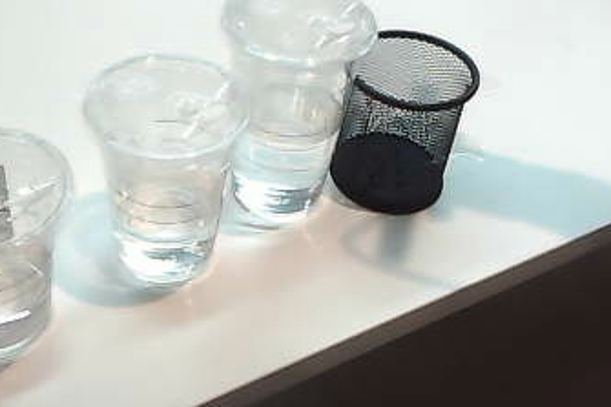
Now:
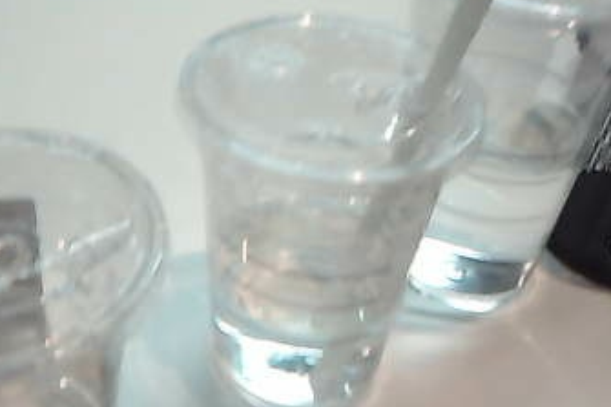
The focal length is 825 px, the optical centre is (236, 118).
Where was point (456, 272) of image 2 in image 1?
[272, 200]
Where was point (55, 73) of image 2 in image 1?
[18, 63]
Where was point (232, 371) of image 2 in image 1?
[124, 258]
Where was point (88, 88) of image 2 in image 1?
[42, 74]
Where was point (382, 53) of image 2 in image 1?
[201, 80]
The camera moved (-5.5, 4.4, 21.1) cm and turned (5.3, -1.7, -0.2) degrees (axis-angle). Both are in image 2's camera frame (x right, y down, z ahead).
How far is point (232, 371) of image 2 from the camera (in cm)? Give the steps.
Match in image 1: (124, 258)
Lens distortion: small
Corrected for the turn = (124, 258) rotated by (-5.3, 1.7, 0.2) degrees = (146, 337)
Parallax in x = 146 - 232 = -86 px
Pixels from centre = 146 - 236 = -90 px
Depth = (focal length · move right - pixels from centre · move ahead) / parallax = (825 · (-5.5) - (-90) · 21.1) / (-86) = (-4537.5 - (-1899)) / (-86) = -2638.5 / (-86) = 30.7 cm
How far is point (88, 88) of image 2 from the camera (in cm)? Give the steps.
Match in image 1: (42, 74)
Lens distortion: small
Corrected for the turn = (42, 74) rotated by (-5.3, 1.7, 0.2) degrees = (68, 150)
Parallax in y = 150 - 88 = 62 px
Pixels from centre = 150 - 118 = 32 px
Depth = (focal length · move down - pixels from centre · move ahead) / parallax = (825 · 4.4 - 32 · 21.1) / 62 = (3630 - 675.2) / 62 = 2954.8 / 62 = 47.7 cm
